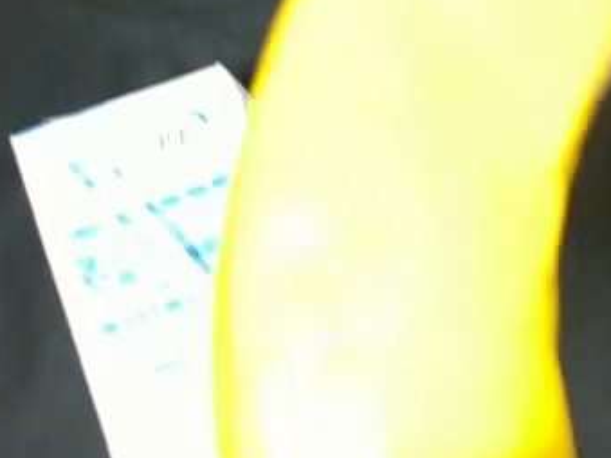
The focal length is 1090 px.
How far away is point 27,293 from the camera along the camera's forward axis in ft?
1.103

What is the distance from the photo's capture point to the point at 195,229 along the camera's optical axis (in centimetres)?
29.5

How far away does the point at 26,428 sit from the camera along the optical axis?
33.2cm

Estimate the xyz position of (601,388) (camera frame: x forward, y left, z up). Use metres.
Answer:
(0.317, -0.086, -0.046)

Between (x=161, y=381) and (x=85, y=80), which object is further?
(x=85, y=80)

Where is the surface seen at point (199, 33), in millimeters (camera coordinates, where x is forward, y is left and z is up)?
(339, 33, 60)

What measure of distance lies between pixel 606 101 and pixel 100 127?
15.0 cm

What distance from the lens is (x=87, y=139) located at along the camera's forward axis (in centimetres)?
30.1

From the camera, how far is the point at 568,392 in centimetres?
31.8

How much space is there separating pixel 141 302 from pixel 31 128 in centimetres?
7.9

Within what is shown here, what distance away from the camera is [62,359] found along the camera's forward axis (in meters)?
0.333

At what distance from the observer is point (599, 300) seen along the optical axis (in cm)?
32.0

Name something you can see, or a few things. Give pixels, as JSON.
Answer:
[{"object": "banana", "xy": [393, 296]}]

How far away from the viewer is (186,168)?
29.7 cm

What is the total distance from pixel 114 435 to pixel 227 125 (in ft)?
0.284
